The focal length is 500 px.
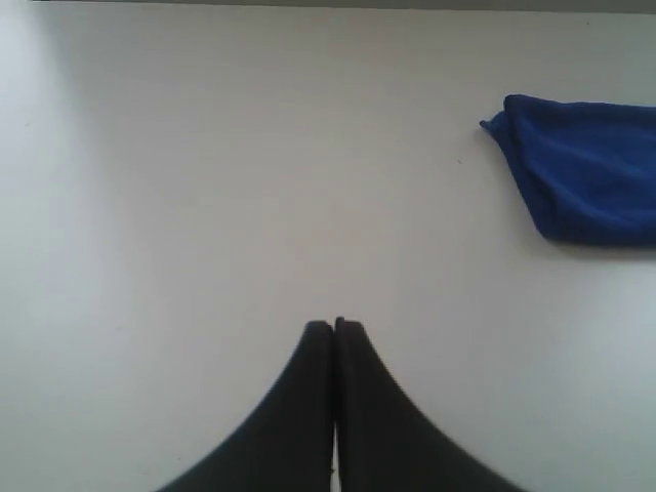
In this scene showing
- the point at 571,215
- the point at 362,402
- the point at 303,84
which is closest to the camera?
the point at 362,402

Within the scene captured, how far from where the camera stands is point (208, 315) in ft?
0.912

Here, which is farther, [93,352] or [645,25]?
[645,25]

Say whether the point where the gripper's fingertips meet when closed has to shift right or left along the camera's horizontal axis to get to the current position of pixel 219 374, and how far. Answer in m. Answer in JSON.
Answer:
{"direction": "left", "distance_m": 0.054}

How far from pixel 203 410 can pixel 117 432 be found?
3.7 cm

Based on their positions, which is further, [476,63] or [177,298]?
[476,63]

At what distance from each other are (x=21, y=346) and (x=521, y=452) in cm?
24.6

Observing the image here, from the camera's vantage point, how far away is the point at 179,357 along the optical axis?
0.256 m

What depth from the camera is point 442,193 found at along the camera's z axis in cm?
37.5

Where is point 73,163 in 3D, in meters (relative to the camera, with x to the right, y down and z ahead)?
(-0.191, -0.045, 0.383)

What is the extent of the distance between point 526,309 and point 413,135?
194mm

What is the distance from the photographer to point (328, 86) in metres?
0.500

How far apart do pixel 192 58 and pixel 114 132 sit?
0.156 meters

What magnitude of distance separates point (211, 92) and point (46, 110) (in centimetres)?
14.2

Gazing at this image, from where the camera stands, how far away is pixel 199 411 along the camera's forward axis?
235 millimetres

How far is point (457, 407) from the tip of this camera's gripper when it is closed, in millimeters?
148

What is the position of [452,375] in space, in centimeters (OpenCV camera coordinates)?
(6.4, 7.7, 25.5)

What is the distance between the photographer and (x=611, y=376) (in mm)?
260

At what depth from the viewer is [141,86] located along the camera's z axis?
1.588 feet

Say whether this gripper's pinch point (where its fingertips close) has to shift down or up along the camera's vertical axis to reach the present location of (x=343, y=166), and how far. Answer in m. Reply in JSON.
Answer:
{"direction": "up", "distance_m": 0.077}

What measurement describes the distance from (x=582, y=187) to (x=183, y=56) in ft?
1.333

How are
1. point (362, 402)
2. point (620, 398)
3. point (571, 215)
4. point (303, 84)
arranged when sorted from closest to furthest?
point (362, 402)
point (620, 398)
point (571, 215)
point (303, 84)

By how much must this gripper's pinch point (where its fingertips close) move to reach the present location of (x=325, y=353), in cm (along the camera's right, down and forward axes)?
(-0.2, -0.7, -2.2)

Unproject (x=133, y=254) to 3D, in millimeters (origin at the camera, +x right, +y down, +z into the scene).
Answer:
(-118, 19, 312)

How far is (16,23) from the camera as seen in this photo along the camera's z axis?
59.0 centimetres

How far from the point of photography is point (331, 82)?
0.508 m

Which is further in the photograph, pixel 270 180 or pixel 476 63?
pixel 476 63
